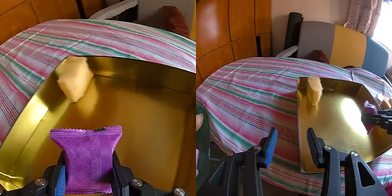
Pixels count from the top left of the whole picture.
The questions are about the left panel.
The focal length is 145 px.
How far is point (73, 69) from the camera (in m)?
0.238
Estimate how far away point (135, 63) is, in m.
0.238
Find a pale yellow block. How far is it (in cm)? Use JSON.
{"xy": [74, 80], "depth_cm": 23.7}
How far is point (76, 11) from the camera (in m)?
0.967
